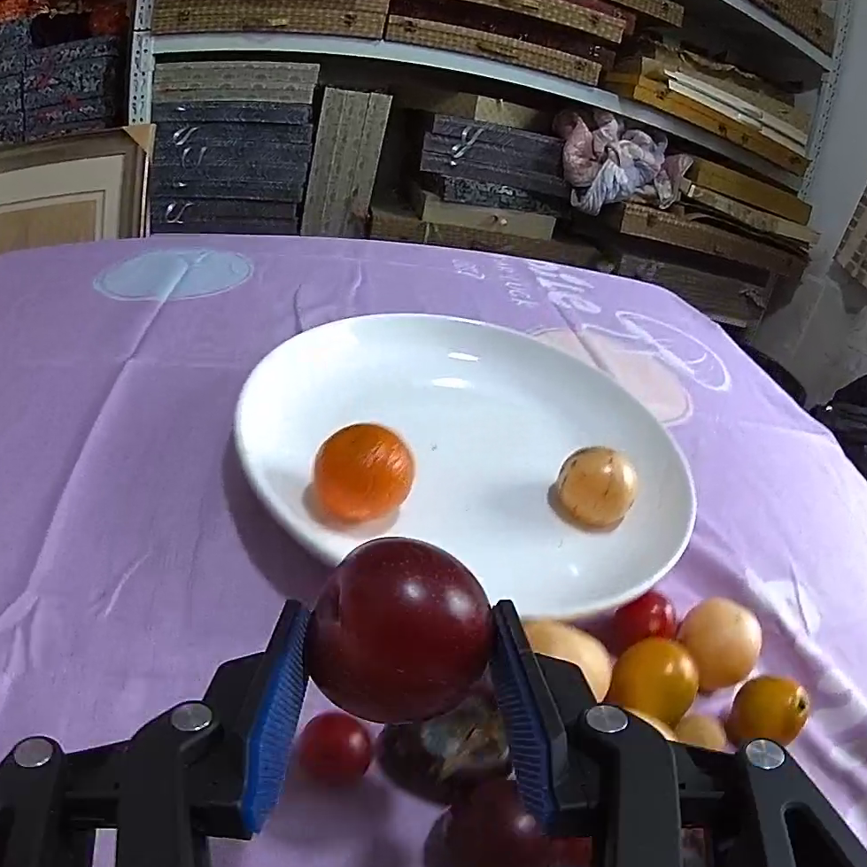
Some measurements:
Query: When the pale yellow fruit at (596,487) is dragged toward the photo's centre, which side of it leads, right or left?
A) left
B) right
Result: A
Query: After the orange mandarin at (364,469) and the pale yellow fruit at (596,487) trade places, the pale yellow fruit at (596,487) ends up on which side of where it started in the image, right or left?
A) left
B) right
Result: A
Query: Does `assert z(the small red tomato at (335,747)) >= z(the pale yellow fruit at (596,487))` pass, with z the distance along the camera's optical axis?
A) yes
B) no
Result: B
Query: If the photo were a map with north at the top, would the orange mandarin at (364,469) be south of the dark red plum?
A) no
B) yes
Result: A
